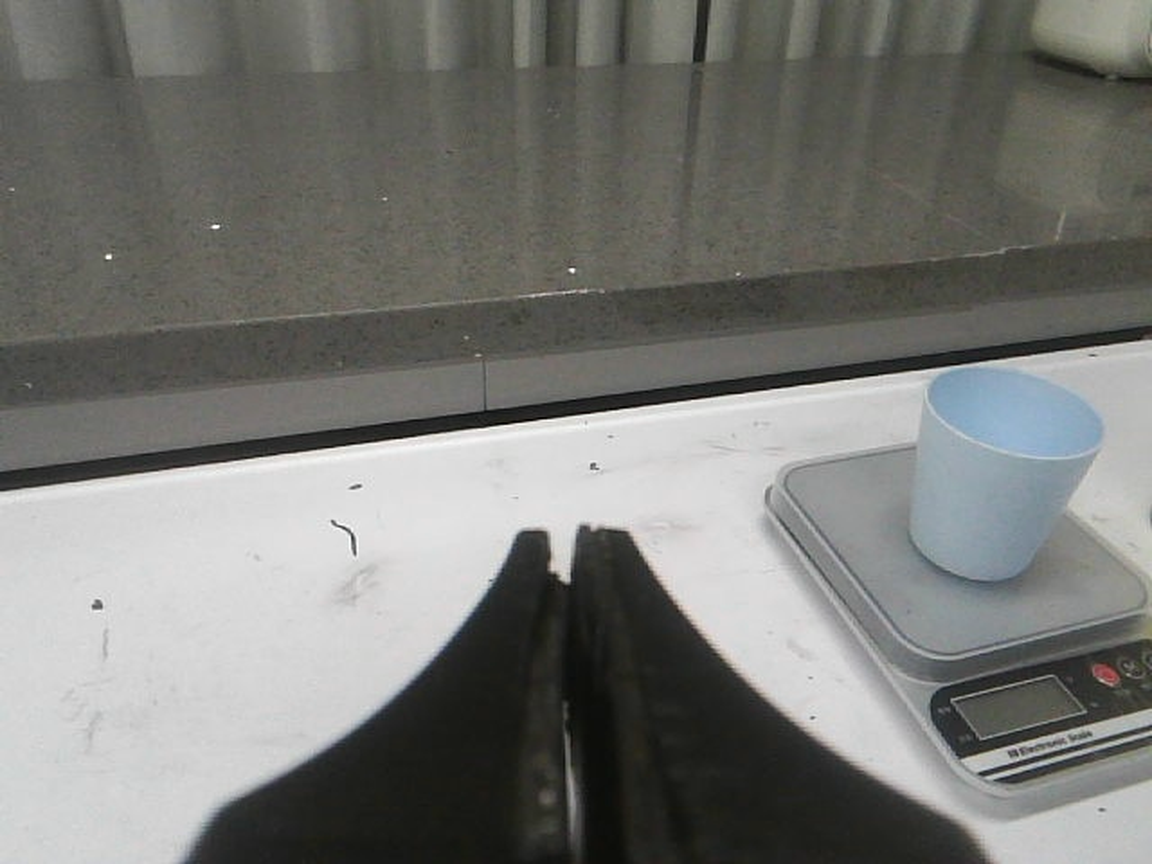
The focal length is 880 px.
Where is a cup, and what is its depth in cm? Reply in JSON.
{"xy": [985, 513], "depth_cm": 39.4}
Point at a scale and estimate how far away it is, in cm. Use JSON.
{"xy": [1021, 674], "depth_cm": 39.6}
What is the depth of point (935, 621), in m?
0.40
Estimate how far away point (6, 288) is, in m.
0.54
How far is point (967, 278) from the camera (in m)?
0.63
